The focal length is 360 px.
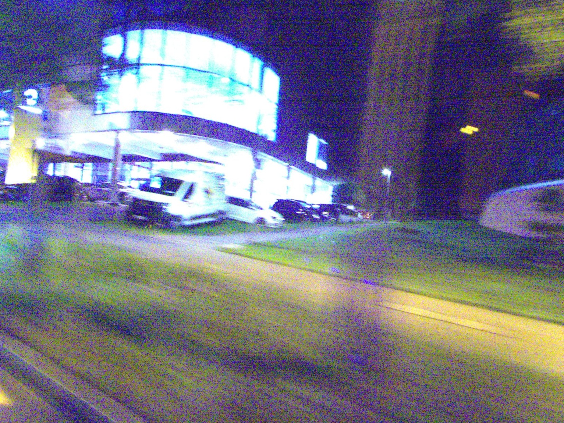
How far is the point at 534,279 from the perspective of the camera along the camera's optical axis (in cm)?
871

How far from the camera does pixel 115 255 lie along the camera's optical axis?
6.86 m

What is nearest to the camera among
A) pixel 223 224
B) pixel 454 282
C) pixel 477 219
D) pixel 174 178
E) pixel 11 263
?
pixel 11 263

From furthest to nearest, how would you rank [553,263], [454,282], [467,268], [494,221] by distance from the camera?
[494,221]
[553,263]
[467,268]
[454,282]

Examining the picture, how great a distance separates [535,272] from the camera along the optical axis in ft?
31.0

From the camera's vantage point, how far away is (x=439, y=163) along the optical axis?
32.5 meters

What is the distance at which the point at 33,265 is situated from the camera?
19.9 feet

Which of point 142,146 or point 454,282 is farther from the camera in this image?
point 142,146

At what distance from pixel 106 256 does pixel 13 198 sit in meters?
16.3

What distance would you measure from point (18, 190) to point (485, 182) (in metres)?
33.2

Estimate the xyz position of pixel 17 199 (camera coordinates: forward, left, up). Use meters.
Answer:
(19.13, 13.38, 0.58)

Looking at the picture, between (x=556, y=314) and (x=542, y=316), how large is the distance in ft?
1.60

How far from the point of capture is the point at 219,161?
32861 mm

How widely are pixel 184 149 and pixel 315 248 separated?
63.7 feet

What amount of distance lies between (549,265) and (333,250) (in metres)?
6.53

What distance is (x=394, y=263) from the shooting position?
10077 mm

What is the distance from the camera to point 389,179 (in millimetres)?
2934

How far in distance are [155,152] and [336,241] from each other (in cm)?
2426

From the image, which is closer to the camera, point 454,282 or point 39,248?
point 39,248

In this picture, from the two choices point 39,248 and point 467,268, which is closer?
point 39,248

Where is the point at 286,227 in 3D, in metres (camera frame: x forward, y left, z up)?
(21.60, -0.30, -0.92)

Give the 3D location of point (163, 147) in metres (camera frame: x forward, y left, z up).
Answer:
(27.86, 8.83, 4.62)

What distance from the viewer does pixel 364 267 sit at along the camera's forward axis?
2883 mm
